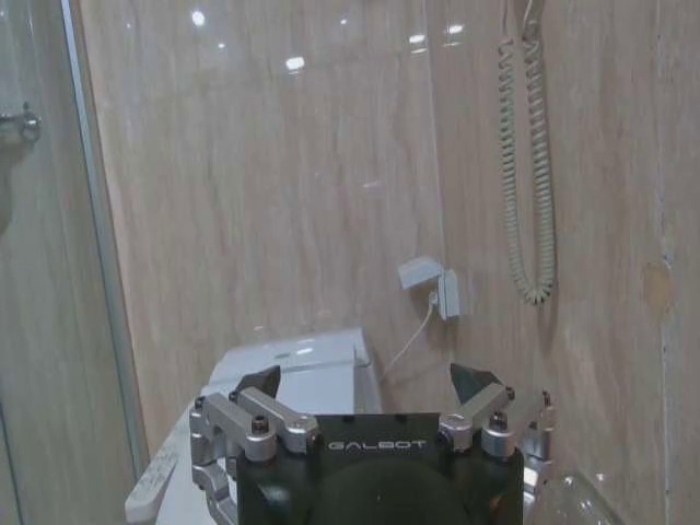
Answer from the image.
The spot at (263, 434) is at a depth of 12.5 centimetres.
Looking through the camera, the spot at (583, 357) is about 42.7 centimetres away.
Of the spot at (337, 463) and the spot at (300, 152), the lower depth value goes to the spot at (337, 463).
